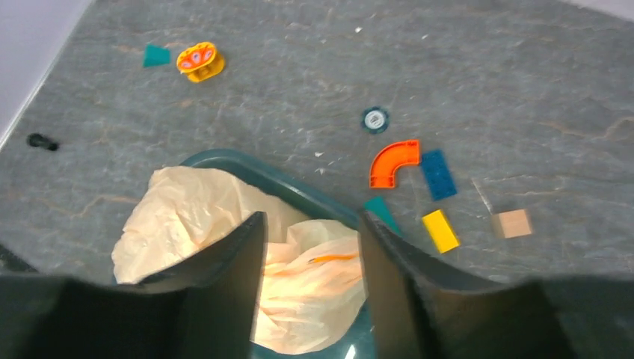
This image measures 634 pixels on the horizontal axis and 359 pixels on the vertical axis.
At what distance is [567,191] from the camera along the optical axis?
404 millimetres

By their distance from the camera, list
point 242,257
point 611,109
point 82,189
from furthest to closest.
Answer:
point 82,189, point 611,109, point 242,257

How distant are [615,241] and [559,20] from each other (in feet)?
0.99

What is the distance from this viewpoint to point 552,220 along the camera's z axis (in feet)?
1.31

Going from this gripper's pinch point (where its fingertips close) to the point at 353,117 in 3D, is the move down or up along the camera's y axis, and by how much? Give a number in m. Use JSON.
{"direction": "up", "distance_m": 0.107}

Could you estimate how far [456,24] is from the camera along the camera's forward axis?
0.47m

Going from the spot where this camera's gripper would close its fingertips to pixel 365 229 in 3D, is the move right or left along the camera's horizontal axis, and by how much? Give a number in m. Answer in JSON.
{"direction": "right", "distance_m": 0.023}

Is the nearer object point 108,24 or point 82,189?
point 82,189

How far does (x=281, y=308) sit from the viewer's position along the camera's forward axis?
0.27 meters

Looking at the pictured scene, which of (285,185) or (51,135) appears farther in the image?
(51,135)

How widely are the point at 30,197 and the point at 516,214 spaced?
0.71 m

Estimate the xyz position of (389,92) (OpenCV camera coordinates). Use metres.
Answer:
(0.106, -0.127, 0.462)

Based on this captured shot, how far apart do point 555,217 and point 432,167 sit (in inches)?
6.34

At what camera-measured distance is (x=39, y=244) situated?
50.0cm

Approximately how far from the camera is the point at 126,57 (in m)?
0.54

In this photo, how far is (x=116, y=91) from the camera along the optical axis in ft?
1.75

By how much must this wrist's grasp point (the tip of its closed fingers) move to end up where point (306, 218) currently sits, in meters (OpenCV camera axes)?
(-0.009, 0.025, 0.218)

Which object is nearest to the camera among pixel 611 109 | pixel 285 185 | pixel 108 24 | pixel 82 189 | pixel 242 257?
pixel 242 257

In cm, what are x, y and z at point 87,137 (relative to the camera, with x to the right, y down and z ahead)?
(-37.4, -7.1, 52.4)

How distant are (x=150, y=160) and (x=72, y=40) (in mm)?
288

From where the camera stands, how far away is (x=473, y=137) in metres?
0.43

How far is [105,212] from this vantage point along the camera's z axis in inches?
19.40

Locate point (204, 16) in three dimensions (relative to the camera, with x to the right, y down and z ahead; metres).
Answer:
(-0.185, -0.274, 0.534)

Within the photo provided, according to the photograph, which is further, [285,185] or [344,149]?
[344,149]

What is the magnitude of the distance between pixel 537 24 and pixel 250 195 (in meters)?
0.46

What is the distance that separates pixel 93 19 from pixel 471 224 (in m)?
0.70

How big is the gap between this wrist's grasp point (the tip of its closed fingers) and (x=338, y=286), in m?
0.17
